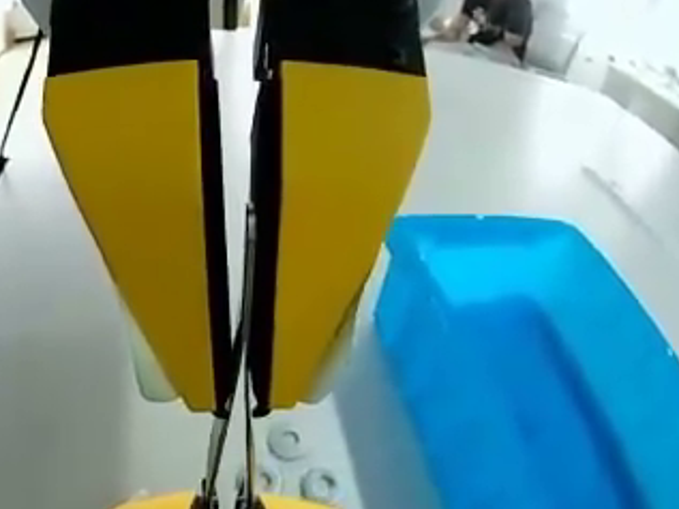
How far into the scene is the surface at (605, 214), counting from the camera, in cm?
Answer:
Roughly 38.1 cm.
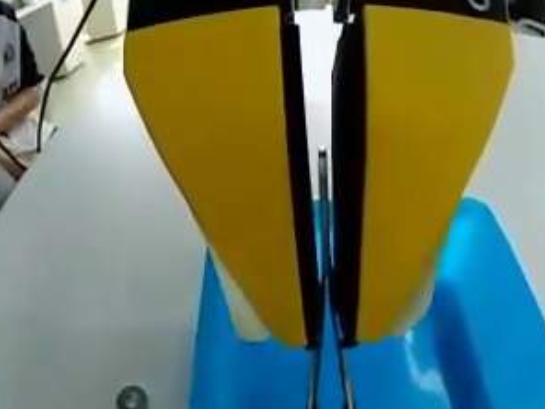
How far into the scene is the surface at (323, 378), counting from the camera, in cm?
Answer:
Roughly 15.1 cm.
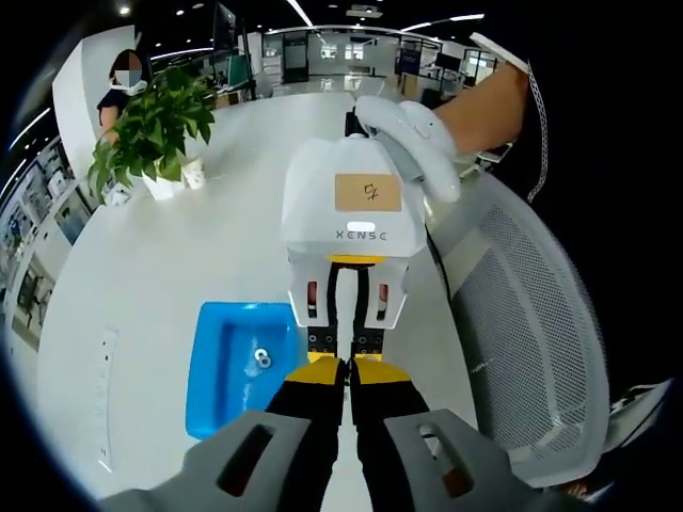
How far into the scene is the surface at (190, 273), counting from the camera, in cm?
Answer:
Roughly 31.8 cm.
